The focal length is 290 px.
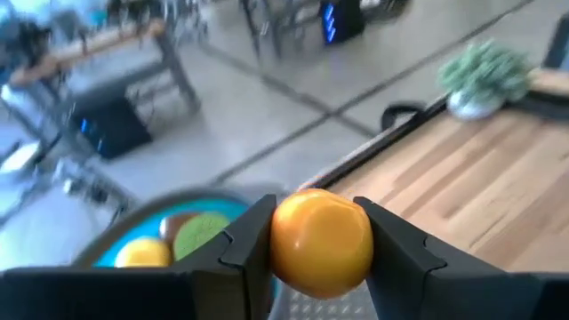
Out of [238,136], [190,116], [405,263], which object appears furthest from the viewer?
[190,116]

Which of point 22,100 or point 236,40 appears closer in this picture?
point 22,100

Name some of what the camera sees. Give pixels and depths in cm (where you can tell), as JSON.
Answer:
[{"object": "bowl", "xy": [113, 251]}, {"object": "round orange fruit", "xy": [321, 244], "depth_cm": 7.4}]

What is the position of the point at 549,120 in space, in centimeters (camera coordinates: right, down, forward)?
(52.1, -8.4, 56.3)

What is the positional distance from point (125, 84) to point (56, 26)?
0.860 metres

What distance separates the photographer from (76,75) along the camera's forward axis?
2777 millimetres

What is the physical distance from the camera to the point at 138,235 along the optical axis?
292 mm

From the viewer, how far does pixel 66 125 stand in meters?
2.293

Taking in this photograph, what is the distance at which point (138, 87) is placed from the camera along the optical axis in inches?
116.64

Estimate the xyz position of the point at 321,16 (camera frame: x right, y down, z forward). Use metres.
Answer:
(0.447, -1.864, 3.651)

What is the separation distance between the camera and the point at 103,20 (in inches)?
106.75

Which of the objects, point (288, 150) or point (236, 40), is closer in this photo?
point (288, 150)

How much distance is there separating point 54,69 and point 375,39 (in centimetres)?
333.0

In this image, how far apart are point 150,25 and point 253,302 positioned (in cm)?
301.3

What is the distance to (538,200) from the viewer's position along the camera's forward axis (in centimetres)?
43.9

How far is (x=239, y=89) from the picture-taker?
126.93 inches

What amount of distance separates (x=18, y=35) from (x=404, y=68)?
3.318 meters

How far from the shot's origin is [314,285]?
0.075m
